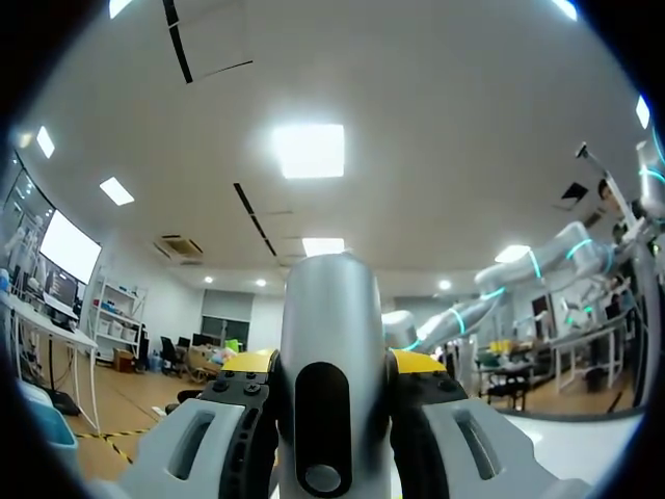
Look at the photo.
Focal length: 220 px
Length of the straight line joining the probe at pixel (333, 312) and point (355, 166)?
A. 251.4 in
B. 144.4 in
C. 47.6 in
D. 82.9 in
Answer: D
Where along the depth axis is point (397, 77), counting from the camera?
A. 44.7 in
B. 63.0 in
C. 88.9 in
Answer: A
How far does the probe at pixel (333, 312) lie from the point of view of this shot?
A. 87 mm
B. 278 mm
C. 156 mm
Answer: A
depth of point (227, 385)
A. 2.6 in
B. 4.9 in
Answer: A
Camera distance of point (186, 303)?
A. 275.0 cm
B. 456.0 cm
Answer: B
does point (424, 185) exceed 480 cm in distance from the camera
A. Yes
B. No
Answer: B
